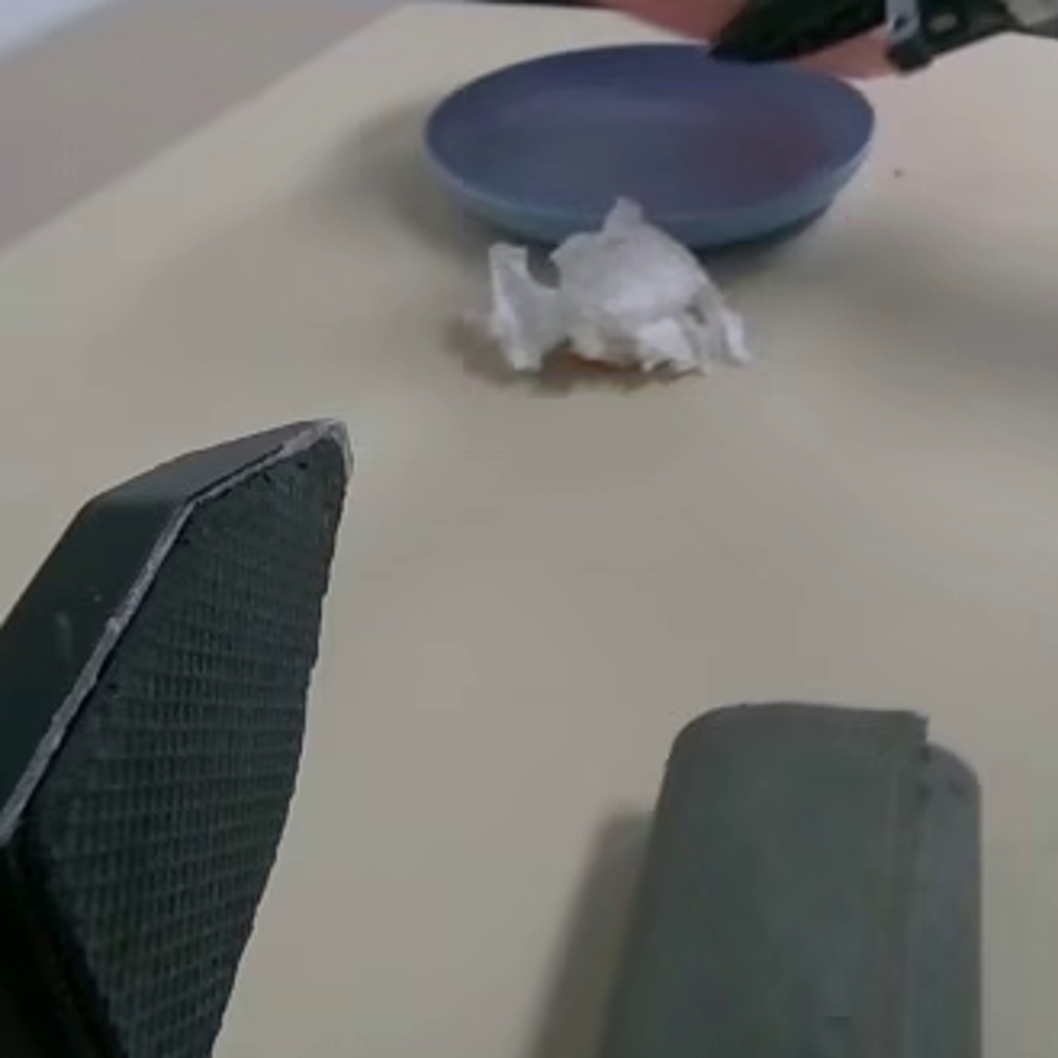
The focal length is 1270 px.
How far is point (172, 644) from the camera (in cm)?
7.0
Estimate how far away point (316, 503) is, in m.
0.094
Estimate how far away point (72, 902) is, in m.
0.060
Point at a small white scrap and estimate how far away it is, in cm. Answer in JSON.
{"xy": [628, 300], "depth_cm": 40.3}
